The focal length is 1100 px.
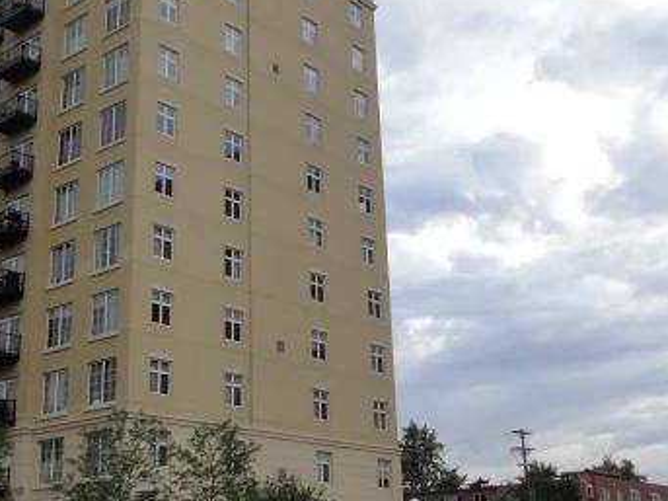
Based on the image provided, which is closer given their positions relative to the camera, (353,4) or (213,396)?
(213,396)

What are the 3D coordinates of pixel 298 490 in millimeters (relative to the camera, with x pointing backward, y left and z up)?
(-37791, 1229, -8138)

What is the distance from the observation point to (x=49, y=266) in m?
49.7

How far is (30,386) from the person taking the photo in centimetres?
4810

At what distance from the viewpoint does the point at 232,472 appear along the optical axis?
41.4m

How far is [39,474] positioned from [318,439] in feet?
41.7

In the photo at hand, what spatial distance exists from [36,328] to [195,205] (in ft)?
29.9

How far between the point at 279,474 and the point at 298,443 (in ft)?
7.72

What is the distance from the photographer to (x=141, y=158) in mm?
46466

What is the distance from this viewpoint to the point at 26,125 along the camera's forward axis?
53.6 m

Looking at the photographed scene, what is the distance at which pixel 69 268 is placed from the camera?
48.7 meters

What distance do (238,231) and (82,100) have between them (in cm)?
953

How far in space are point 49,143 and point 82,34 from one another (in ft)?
18.0

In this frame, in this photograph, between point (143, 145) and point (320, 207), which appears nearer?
point (143, 145)

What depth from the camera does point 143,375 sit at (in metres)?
43.9

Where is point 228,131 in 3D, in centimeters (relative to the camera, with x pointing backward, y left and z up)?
(-5126, 497, 559)

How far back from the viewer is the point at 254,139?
52.4 meters

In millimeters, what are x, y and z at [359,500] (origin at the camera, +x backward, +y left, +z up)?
(-52946, -1148, -11819)

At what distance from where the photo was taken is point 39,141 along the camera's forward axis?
171ft

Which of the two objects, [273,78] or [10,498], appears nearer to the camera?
[10,498]

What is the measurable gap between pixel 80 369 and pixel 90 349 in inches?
38.7
